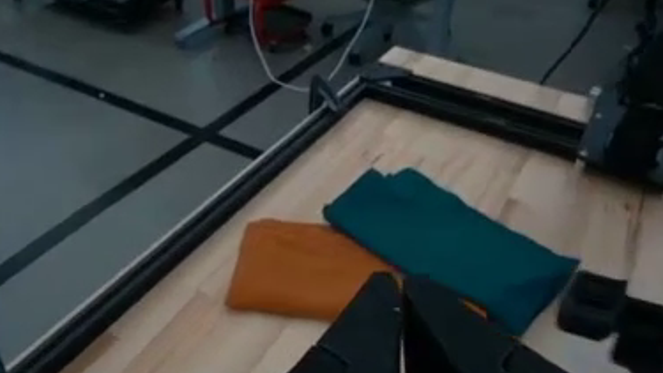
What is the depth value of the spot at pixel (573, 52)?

The spot at pixel (573, 52) lies at roughly 3.16 m from the camera.

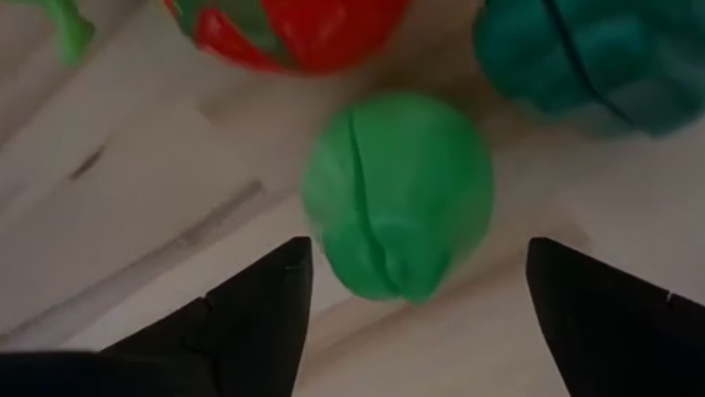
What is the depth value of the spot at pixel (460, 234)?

The spot at pixel (460, 234) lies at roughly 0.10 m from the camera.

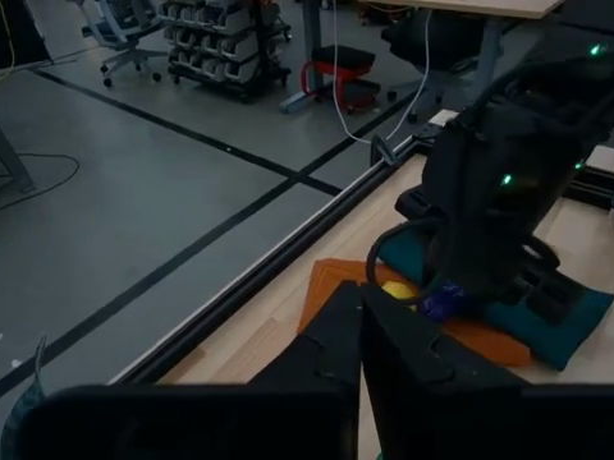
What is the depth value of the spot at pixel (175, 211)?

The spot at pixel (175, 211) lies at roughly 2.14 m from the camera.

